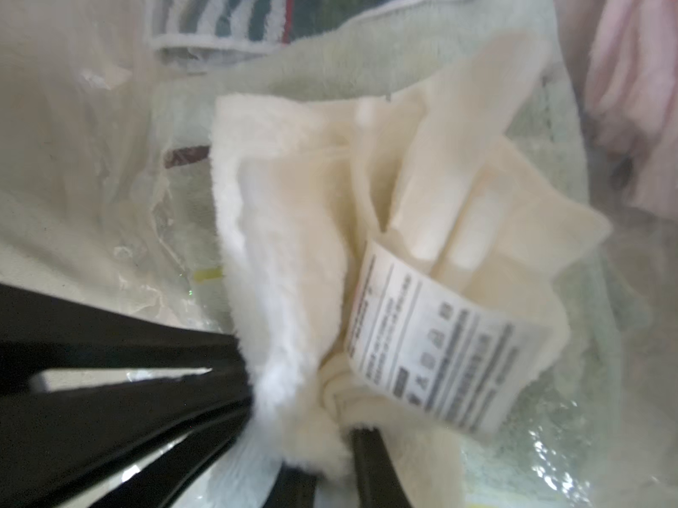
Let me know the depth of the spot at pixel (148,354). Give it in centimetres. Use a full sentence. From the viewpoint of this photo, the spot at pixel (148,354) is 7.4cm away.
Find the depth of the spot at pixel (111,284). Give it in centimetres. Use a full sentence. In camera coordinates, the spot at pixel (111,284) has a depth of 16.6cm.
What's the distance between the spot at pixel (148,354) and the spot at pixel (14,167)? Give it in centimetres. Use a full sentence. The spot at pixel (148,354) and the spot at pixel (14,167) are 20.1cm apart.
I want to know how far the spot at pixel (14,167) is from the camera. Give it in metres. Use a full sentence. The spot at pixel (14,167) appears at a camera distance of 0.176m.
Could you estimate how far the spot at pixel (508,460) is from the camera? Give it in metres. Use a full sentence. The distance between the lens and the spot at pixel (508,460) is 0.135m.
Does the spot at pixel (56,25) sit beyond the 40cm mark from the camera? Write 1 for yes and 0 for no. 0
